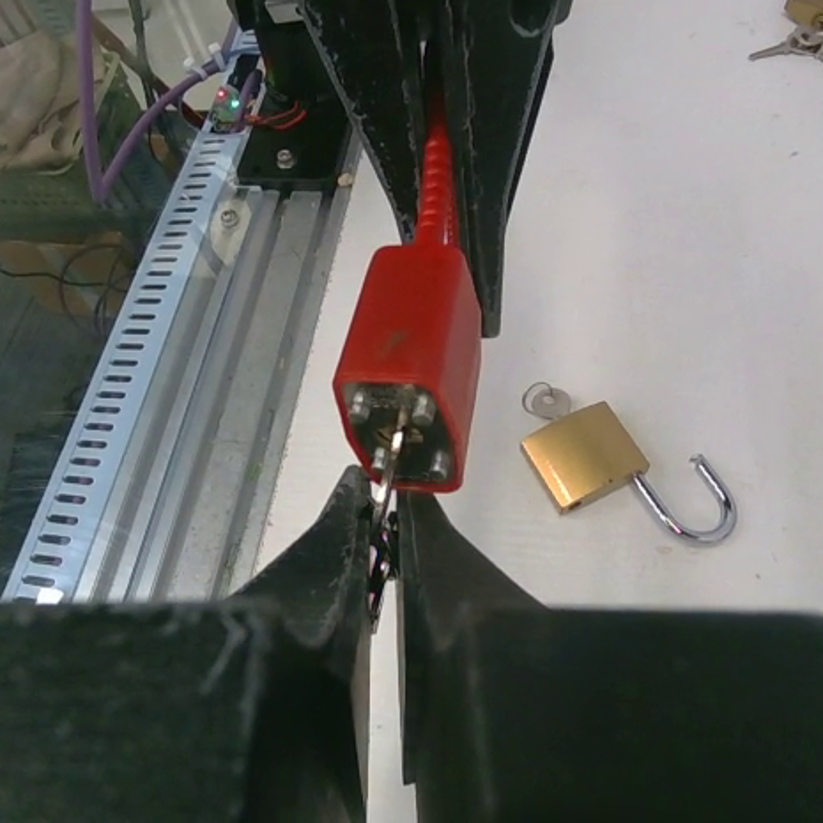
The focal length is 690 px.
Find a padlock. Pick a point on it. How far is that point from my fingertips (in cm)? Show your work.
Where the fingertips would meet: at (387, 484), depth ≈ 14.9 cm
Padlock: at (586, 455), depth ≈ 32.5 cm
Ahead = object depth − fingertip depth = 32.5 − 14.9 = 17.6 cm
Right of the fingertips ≈ 9.2 cm
Down from the fingertips ≈ 0.7 cm
Straight-line distance = √(ahead² + right² + down²) = √(17.6² + 9.2² + 0.7²) = 19.9 cm
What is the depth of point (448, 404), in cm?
10.8
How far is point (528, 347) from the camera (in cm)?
37.4
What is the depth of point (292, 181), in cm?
45.6
